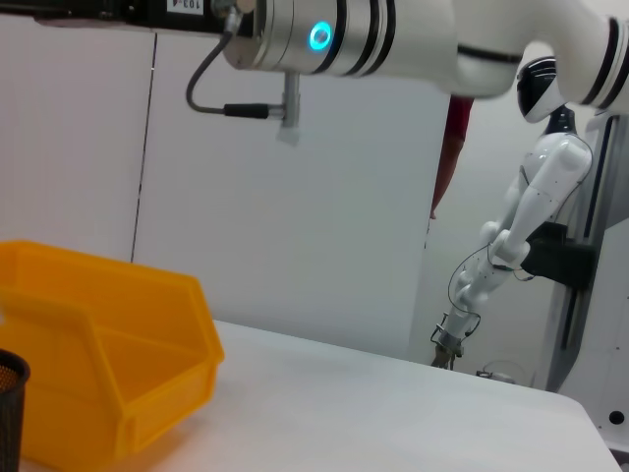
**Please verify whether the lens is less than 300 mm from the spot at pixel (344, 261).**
Nope.

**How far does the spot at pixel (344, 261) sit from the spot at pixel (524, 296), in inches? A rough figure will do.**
Estimated: 64 in.

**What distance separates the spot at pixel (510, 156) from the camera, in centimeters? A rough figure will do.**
Around 219 cm.

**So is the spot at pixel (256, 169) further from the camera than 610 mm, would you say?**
Yep.

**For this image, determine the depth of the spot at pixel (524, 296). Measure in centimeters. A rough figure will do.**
222 cm from the camera.

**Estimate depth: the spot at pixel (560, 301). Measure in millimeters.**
About 1807 mm.

